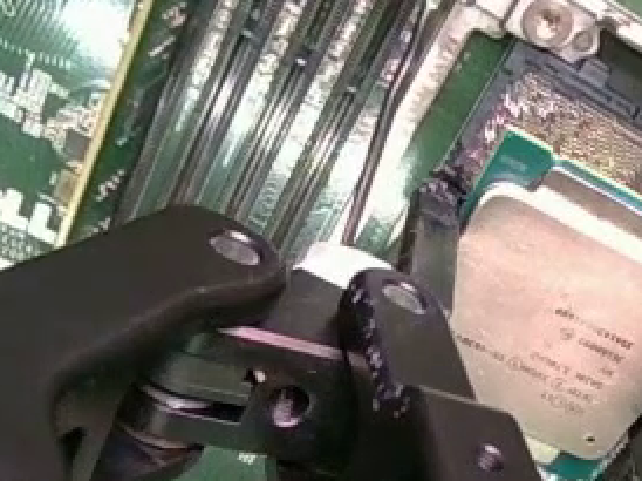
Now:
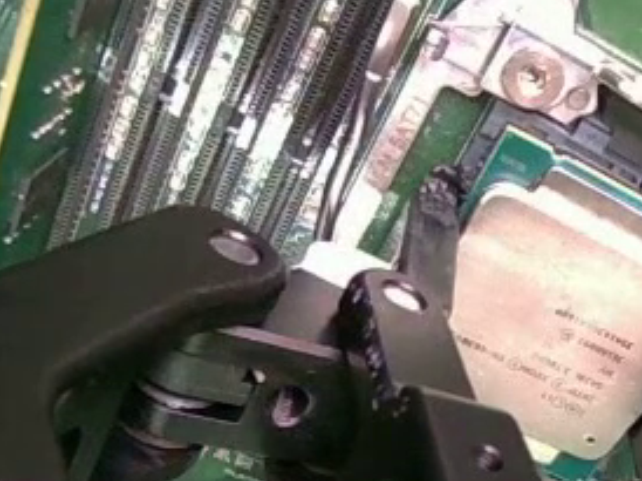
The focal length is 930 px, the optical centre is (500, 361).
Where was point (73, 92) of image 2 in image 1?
[178, 23]
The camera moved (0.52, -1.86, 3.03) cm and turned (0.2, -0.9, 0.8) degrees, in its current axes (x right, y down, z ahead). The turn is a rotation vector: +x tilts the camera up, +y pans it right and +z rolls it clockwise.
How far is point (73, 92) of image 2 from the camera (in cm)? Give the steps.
Match in image 1: (178, 23)
Lens distortion: small
With the camera's turn undone = (178, 23) rotated by (-0.2, 0.9, -0.8) degrees = (190, 33)
Disparity in x = 190 − 73 = 117 px
Pixels from centre = 190 − 500 = -310 px
Depth = (focal length × move right − pixels from centre × move ahead) ÷ disparity = (930 × 0.52 − (-310) × 3.03) ÷ 117 = (483.6 − (-939.3)) ÷ 117 = 1422.9 ÷ 117 = 12.2 cm
